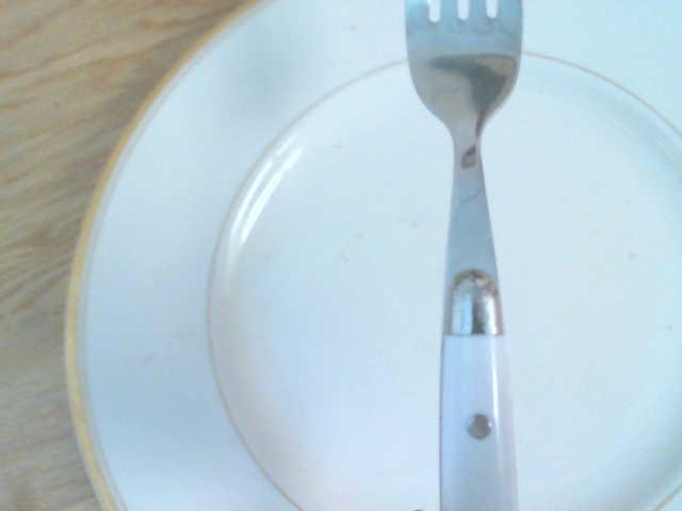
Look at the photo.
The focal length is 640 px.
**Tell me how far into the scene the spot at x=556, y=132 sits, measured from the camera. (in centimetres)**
22.5

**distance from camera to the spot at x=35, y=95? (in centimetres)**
24.7

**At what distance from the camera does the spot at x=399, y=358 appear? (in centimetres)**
21.8

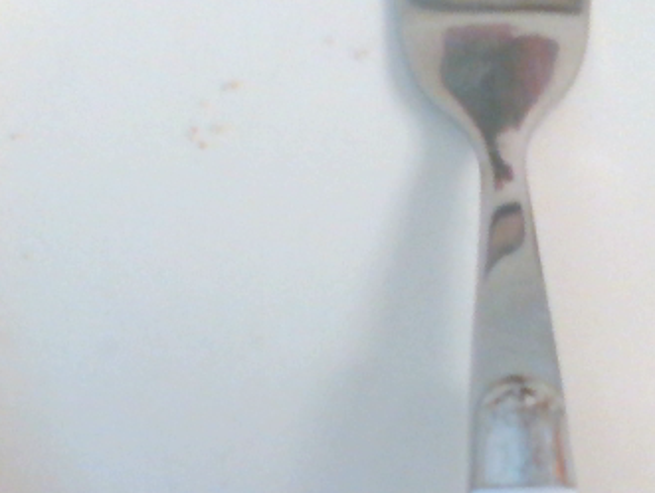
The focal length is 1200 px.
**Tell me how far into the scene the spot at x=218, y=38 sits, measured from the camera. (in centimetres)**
18.0

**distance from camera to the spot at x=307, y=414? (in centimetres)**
17.3

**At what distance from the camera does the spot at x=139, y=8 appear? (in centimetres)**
18.1

